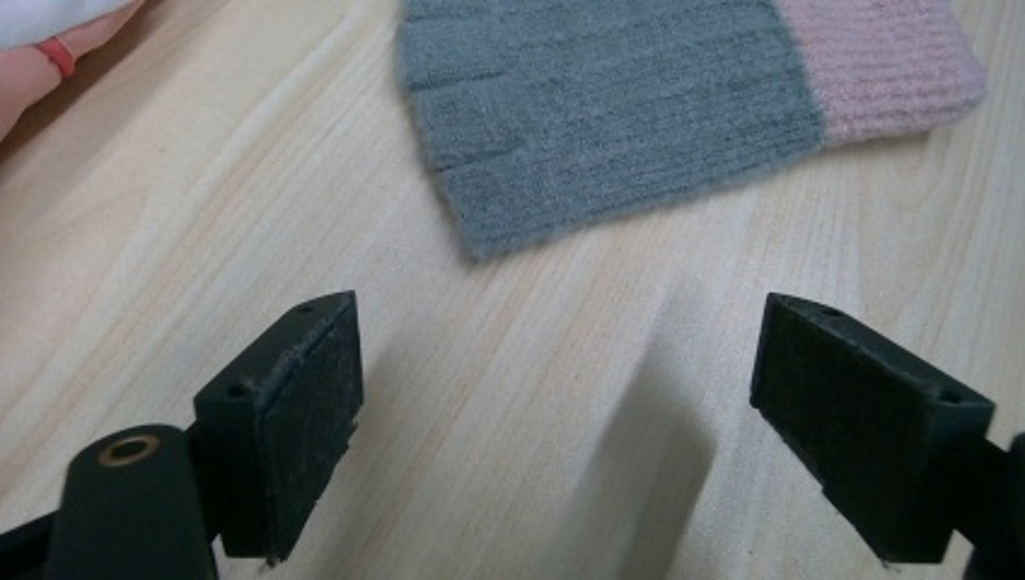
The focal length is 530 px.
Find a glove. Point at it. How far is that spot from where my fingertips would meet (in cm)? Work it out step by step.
Where the fingertips would meet: at (557, 325), depth ~ 11.4 cm
Glove: at (605, 109), depth ~ 13.3 cm
Forward = object depth - fingertip depth = 13.3 - 11.4 = 1.9 cm
Right of the fingertips ~ 1.4 cm
Down from the fingertips ~ -5.3 cm
Straight-line distance = sqrt(forward**2 + right**2 + down**2) = sqrt(1.9**2 + 1.4**2 + (-5.3)**2) = 5.8 cm
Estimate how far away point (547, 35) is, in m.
0.142
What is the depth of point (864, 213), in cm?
14.0
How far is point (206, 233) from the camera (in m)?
0.118
